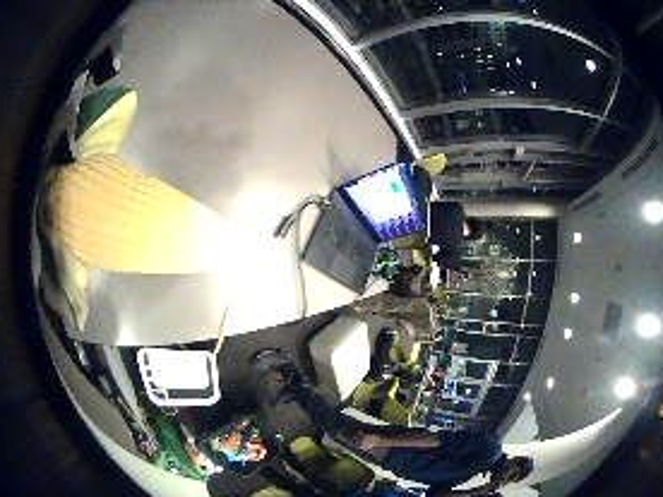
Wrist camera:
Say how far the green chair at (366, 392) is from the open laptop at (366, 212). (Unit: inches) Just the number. 98.0
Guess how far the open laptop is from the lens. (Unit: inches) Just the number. 25.5
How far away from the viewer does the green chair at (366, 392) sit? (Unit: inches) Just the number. 76.5
